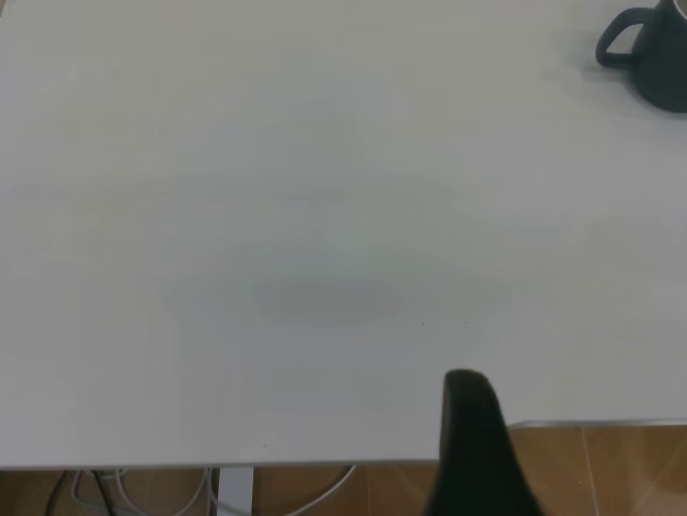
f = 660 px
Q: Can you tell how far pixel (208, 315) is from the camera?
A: 49.5 centimeters
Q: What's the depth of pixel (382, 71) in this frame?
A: 60.3 centimeters
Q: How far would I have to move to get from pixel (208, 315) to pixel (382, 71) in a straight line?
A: 27.6 centimeters
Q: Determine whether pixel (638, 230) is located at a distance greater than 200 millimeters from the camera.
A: yep
